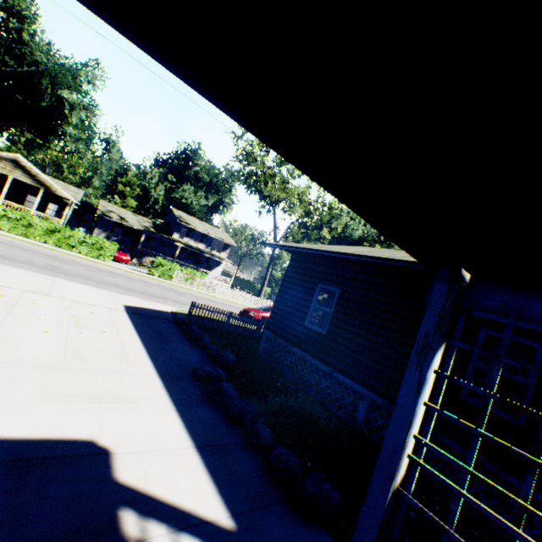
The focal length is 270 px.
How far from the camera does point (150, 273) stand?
1034 inches

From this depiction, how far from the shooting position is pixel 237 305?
1099 inches

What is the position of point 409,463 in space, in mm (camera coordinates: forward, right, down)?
(6234, 3185, 4432)

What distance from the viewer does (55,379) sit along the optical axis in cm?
475

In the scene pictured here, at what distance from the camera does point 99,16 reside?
4.15 feet

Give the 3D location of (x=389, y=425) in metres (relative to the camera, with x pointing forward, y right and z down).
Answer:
(3.05, 1.34, 1.74)

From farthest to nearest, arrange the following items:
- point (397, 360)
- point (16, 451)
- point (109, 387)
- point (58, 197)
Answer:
point (58, 197)
point (397, 360)
point (109, 387)
point (16, 451)

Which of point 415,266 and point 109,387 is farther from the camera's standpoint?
point 415,266

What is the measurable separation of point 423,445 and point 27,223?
1063 inches

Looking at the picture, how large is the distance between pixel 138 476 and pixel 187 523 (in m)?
0.86

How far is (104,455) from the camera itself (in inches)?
139

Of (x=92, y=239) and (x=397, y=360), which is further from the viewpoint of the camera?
(x=92, y=239)

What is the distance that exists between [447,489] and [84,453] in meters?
7.07

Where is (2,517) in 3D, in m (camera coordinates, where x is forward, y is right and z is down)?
(2.47, -2.44, 2.24)

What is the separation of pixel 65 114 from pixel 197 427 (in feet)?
222

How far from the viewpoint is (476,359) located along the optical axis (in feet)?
19.1

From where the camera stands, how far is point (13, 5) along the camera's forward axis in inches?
1661

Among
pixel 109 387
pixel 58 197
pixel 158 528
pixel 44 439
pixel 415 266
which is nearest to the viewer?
pixel 158 528

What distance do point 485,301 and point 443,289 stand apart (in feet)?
1.64

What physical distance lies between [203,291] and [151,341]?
67.2 ft

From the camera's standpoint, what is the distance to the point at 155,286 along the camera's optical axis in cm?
2030

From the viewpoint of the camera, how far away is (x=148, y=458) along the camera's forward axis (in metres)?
3.75

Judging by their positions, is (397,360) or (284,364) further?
(284,364)
